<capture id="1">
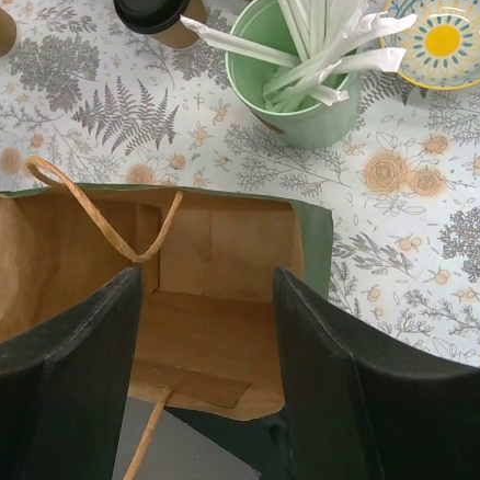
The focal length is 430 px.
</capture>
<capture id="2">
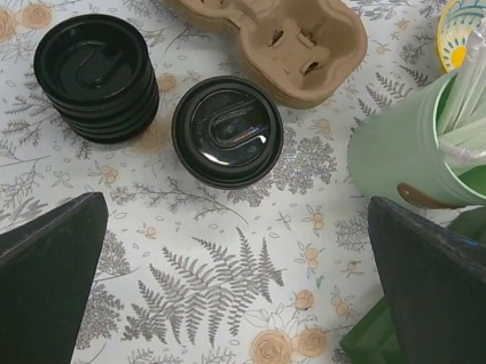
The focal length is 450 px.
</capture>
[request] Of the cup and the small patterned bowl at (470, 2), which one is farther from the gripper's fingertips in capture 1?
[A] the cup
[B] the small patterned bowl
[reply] B
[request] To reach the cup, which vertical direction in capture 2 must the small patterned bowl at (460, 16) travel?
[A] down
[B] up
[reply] A
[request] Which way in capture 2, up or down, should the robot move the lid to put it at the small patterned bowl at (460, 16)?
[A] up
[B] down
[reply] A
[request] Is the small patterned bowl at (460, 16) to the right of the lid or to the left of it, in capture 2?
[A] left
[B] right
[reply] B
